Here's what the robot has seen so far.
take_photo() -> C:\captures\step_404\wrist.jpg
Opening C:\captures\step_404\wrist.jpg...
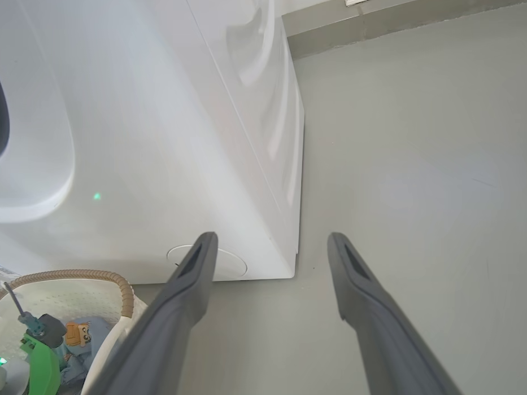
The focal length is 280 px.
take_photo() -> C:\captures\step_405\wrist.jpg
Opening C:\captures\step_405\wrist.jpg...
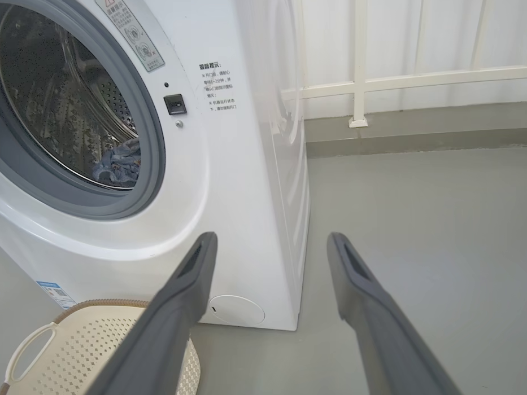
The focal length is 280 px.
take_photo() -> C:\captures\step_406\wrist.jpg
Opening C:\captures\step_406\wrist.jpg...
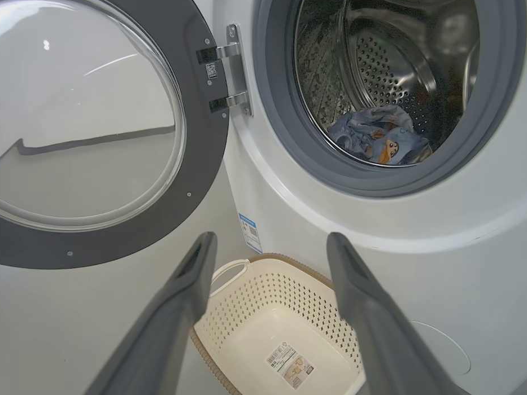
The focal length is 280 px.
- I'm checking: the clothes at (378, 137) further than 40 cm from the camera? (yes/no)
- yes
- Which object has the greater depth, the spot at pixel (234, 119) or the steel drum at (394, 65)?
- the steel drum at (394, 65)
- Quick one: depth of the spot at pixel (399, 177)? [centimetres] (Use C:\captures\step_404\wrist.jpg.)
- approx. 44.5 cm
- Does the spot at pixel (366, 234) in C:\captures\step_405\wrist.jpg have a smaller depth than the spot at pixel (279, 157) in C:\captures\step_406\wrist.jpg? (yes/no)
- no
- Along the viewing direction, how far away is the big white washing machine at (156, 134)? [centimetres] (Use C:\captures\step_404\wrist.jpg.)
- approx. 19.1 cm
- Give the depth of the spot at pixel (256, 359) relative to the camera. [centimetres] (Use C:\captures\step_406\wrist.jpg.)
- approx. 50.1 cm
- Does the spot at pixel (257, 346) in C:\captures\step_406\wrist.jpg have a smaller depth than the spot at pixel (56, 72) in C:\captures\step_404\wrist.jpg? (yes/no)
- no
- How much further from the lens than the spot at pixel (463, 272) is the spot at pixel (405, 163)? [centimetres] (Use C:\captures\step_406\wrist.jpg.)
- approx. 13.2 cm
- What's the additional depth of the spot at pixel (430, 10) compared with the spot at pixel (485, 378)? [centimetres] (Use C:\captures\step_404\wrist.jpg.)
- approx. 46.1 cm
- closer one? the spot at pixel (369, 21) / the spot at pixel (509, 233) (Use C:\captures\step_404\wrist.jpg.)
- the spot at pixel (509, 233)
